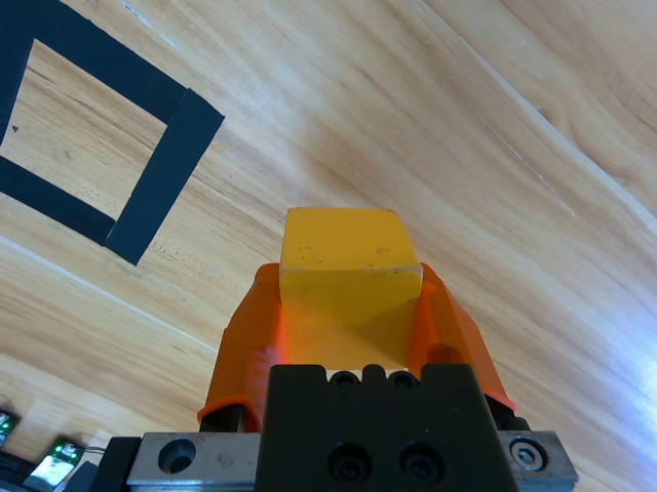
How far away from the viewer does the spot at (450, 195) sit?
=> 20.0 cm
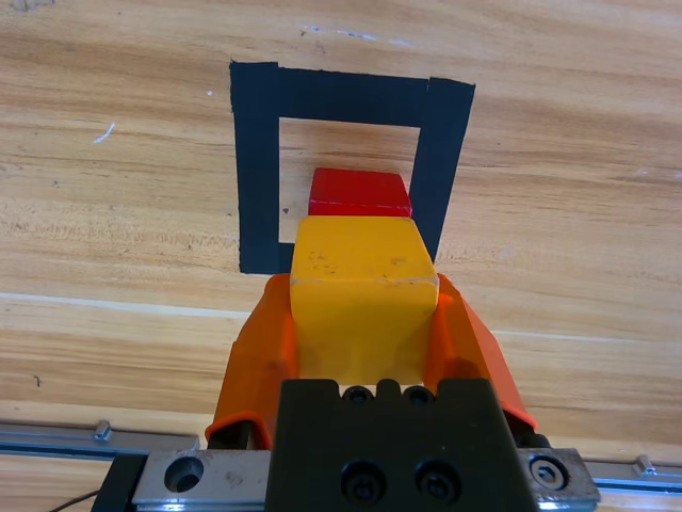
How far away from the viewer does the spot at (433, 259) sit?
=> 21.8 cm
